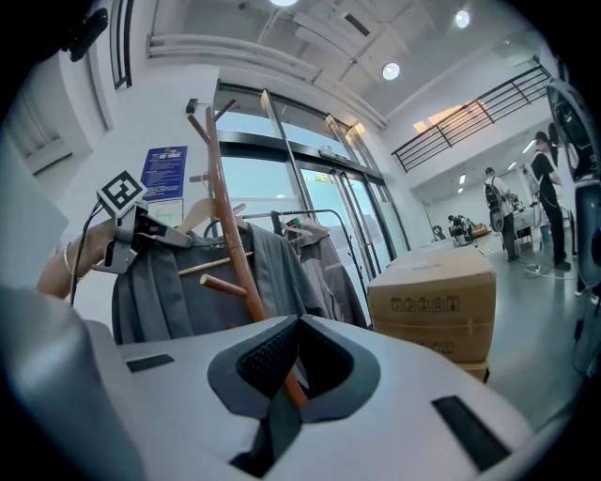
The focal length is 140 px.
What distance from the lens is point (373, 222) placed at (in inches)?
88.04

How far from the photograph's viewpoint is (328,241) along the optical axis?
80.8 centimetres

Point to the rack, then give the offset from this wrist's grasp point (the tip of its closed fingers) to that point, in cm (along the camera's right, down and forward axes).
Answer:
(225, 216), offset (-14.7, -10.9, 16.3)

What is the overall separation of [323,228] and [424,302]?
0.63 metres

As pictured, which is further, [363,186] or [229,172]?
[363,186]

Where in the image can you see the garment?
(178, 291)

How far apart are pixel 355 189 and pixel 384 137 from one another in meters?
3.47

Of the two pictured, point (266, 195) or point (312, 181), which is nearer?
point (266, 195)

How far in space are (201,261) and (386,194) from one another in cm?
383.3

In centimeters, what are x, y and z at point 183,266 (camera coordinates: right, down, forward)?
(-20.8, 4.0, 20.9)

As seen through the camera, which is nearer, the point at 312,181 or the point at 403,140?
the point at 312,181

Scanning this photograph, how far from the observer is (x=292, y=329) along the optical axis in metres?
0.10

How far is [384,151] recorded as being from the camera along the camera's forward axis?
126.99 inches

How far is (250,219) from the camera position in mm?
847

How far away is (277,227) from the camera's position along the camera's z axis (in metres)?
0.89

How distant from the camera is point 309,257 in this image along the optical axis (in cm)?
86.7

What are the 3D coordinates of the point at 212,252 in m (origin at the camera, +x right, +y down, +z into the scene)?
(-0.175, 0.017, 0.257)

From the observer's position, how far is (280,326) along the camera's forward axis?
9.2 centimetres

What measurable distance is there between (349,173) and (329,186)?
69.1 centimetres
